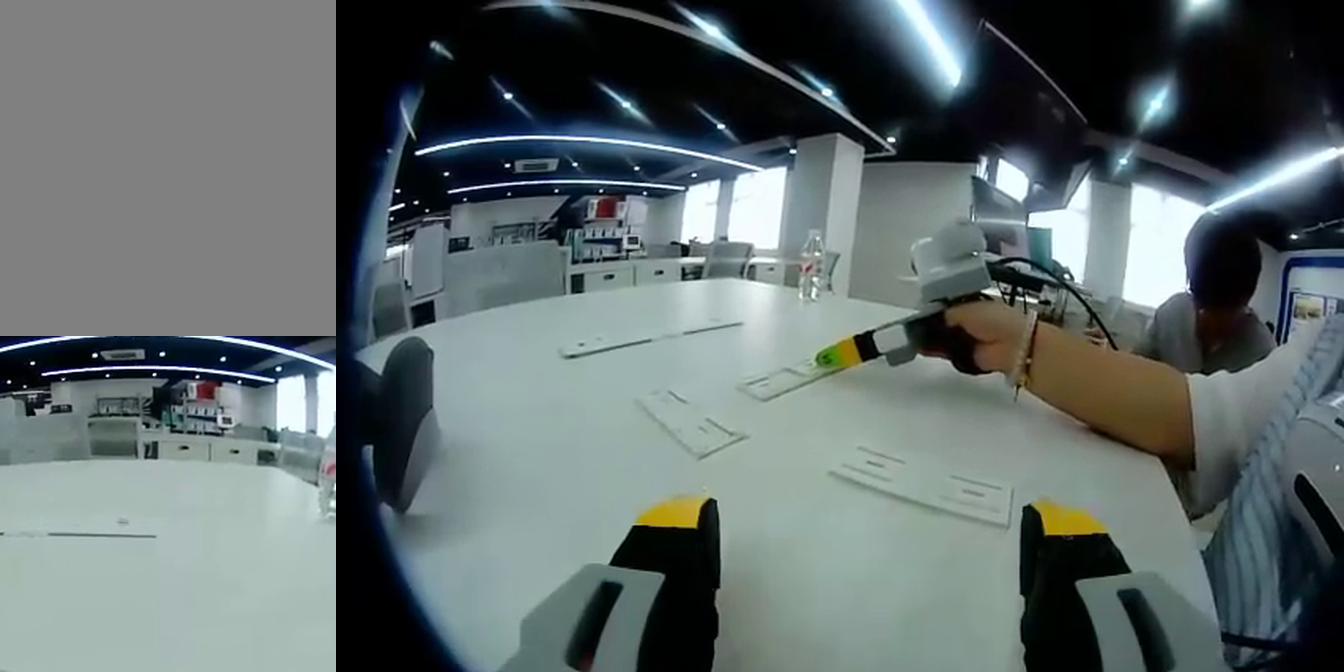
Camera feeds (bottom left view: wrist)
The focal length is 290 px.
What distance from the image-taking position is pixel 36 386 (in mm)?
5087

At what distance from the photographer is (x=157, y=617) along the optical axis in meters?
0.183

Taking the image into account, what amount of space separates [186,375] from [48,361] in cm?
289.9

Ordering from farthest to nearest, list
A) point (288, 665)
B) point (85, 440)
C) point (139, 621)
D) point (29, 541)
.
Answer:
point (85, 440) > point (29, 541) > point (139, 621) > point (288, 665)

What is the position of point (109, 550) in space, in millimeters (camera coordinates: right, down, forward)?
(-57, 46, 281)

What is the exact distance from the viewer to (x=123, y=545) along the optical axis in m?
0.292

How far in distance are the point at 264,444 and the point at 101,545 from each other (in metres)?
2.384

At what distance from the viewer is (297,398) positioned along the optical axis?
552.2 centimetres

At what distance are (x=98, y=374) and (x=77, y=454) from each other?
513.9cm

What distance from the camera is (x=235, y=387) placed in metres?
6.314

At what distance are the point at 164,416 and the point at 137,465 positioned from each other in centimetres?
456.0

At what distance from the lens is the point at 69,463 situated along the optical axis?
2.869 feet

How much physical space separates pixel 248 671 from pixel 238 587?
92mm

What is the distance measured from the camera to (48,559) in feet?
0.819

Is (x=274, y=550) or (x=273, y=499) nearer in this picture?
(x=274, y=550)

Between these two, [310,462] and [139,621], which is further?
[310,462]

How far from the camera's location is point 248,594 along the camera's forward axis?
0.220 metres

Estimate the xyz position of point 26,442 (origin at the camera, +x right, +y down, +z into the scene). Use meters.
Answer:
(-0.493, -0.239, 0.957)

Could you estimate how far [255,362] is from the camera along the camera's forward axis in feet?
19.488

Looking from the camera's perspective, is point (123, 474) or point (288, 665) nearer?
point (288, 665)

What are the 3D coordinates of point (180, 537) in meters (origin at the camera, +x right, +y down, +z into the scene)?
(0.015, 0.037, 0.322)

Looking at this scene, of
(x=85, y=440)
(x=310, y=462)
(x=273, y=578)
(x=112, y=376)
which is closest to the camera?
(x=273, y=578)

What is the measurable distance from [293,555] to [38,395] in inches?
234.26
